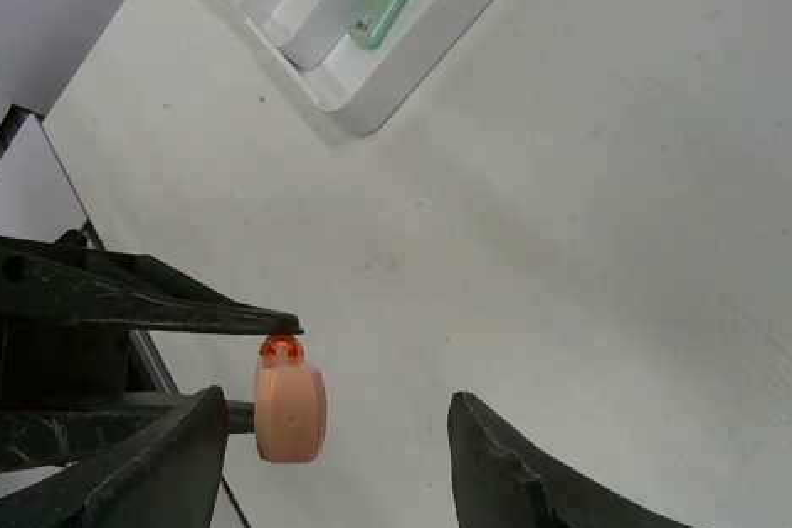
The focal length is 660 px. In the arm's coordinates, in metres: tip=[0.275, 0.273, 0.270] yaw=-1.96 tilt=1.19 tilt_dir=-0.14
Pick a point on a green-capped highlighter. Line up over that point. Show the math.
Green-capped highlighter: at (377, 15)
Spot straight below the gripper: (337, 402)
Gap right in the image ~ -0.123 m (as if seen from straight overhead; perspective puts the point's pixel right of the landing spot)
Gap up in the image ~ 0.305 m
Image right, in the arm's axes = (cos(yaw), sin(yaw)) = (cos(-1.96), sin(-1.96)) = (-0.379, -0.925)
Image up, in the arm's axes = (-sin(yaw), cos(yaw)) = (0.925, -0.379)
Move = gap right * image right + gap up * image up = -0.123 * (-0.379, -0.925) + 0.305 * (0.925, -0.379) = (0.329, -0.002) m
Target = tip + move = (0.275, 0.273) + (0.329, -0.002) = (0.604, 0.271) m
Distance to move = sqrt(0.329**2 + (-0.002)**2) = 0.329 m
Lined up before the move (within 0.02 m)? 0.329 >= 0.02, so no
